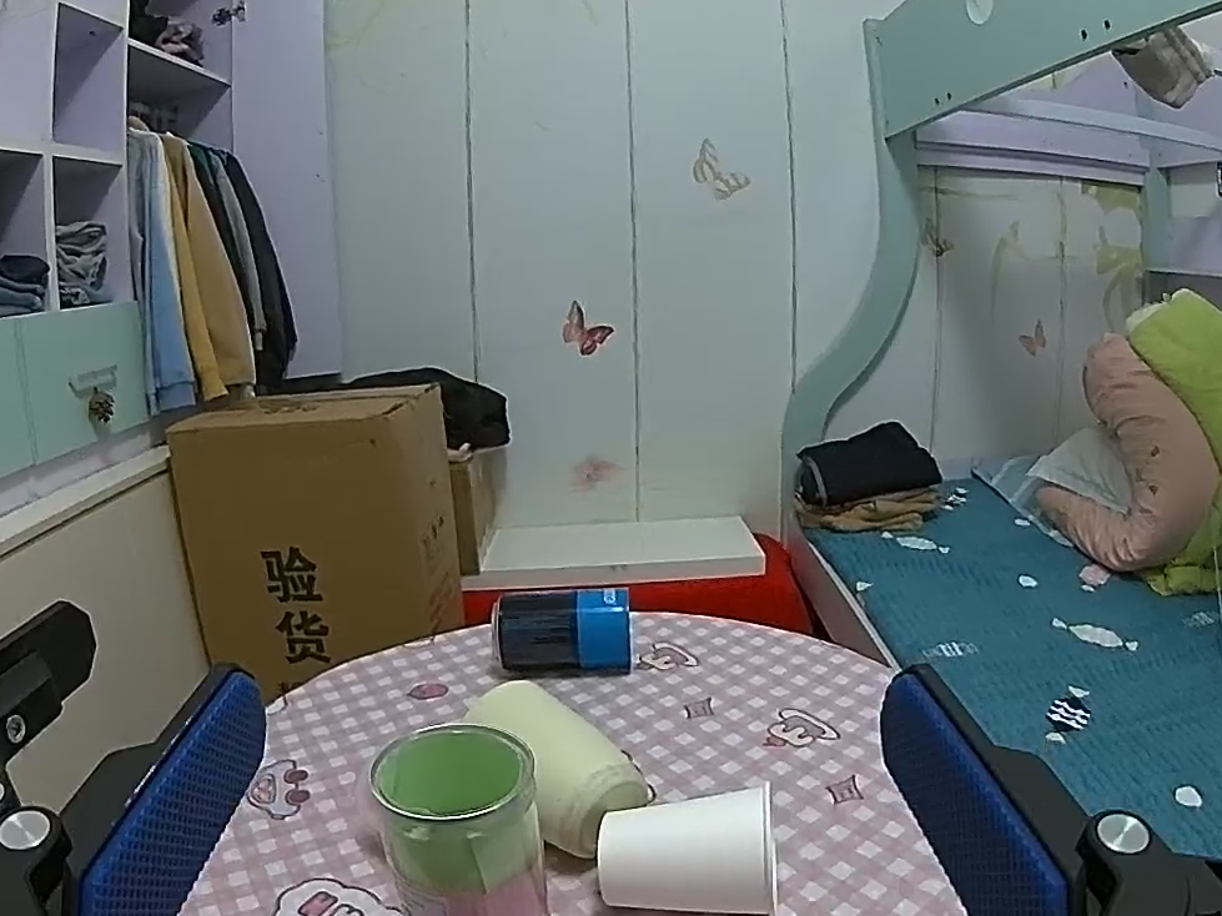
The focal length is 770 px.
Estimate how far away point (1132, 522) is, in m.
1.219
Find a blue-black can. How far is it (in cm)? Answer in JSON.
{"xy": [563, 630], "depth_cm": 60.2}
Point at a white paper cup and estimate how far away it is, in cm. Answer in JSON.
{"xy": [687, 851], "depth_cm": 33.1}
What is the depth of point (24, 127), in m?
0.984
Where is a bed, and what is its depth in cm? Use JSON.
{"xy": [1192, 680], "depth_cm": 86.1}
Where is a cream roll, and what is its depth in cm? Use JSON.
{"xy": [563, 755], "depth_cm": 40.2}
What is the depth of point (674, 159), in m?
1.757
